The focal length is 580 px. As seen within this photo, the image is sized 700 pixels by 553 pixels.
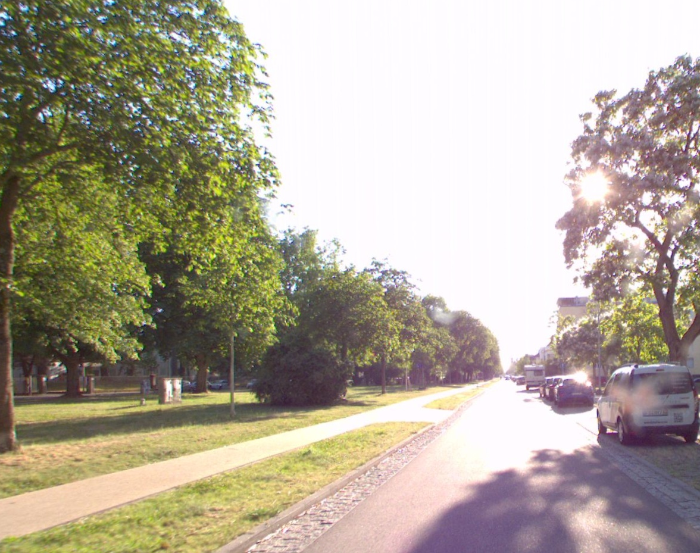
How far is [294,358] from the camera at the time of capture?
27545 millimetres

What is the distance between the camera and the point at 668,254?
89.2 ft

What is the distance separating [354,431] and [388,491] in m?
8.30

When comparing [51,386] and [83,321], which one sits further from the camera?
[51,386]

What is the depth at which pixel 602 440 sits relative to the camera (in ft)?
41.2

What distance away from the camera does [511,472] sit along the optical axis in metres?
8.31

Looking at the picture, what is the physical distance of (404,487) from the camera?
25.8 feet

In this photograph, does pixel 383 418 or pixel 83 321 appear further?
pixel 83 321

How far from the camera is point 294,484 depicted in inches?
323

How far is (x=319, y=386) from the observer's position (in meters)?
26.7

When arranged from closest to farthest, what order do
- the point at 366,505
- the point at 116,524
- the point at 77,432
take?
the point at 116,524
the point at 366,505
the point at 77,432

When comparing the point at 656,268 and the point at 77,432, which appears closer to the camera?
the point at 77,432

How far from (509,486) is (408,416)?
15.8m

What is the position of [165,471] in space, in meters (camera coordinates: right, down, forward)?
(-2.78, 3.04, 9.70)

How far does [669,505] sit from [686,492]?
761 mm

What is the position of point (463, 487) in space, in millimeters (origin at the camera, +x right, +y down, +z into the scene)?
(1531, 2828, 7510)

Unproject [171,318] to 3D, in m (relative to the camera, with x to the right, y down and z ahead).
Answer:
(-12.50, 3.38, 47.45)

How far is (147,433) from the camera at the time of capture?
14.7m

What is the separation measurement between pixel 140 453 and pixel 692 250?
19955 mm

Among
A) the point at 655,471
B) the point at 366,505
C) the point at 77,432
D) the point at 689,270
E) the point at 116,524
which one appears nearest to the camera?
the point at 116,524

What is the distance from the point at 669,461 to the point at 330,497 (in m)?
5.84

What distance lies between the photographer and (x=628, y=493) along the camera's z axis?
653 centimetres

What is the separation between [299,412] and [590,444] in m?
12.5
